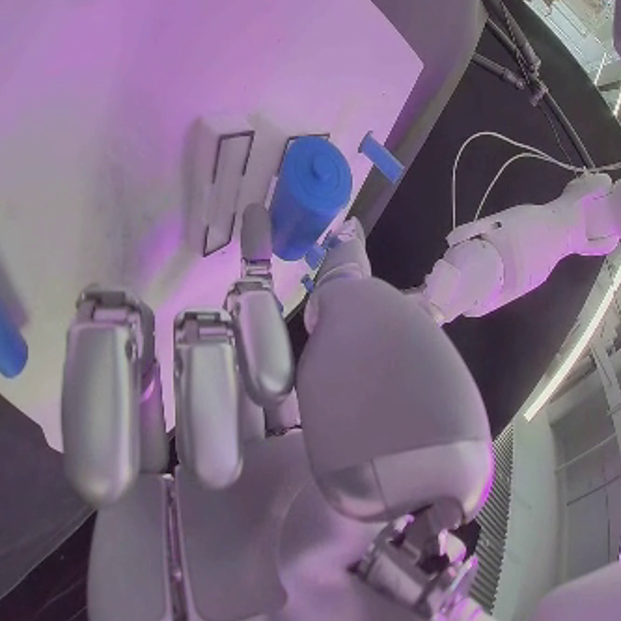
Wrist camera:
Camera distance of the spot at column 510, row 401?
about 0.920 meters
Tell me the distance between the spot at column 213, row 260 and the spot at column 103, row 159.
about 0.094 meters
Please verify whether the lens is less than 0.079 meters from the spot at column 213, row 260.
no
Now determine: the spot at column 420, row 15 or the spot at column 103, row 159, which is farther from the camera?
the spot at column 420, row 15
